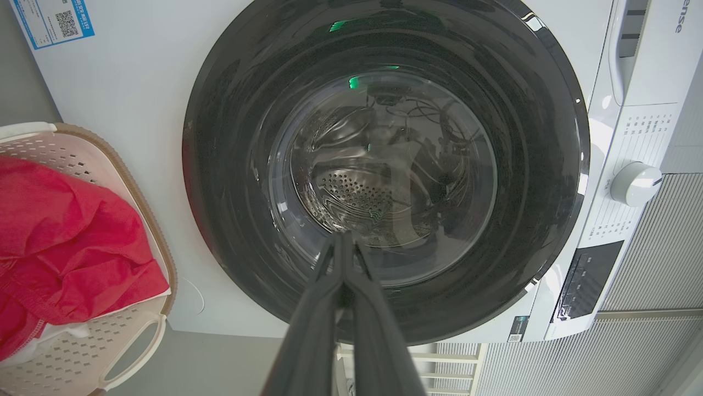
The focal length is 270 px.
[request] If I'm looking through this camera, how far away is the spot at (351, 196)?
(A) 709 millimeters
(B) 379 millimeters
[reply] (B) 379 millimeters
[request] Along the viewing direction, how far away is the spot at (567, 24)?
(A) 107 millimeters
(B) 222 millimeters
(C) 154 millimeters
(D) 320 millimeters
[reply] (B) 222 millimeters
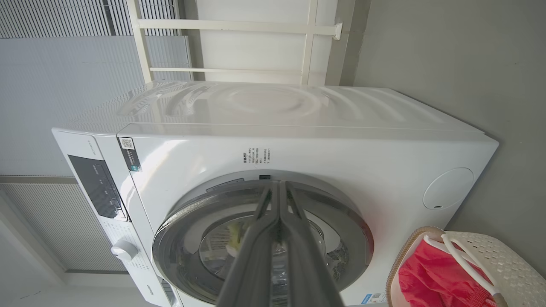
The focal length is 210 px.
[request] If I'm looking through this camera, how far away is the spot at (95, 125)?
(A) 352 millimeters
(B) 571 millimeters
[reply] (A) 352 millimeters
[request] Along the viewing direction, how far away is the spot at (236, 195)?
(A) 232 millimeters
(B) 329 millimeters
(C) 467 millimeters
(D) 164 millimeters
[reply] (B) 329 millimeters
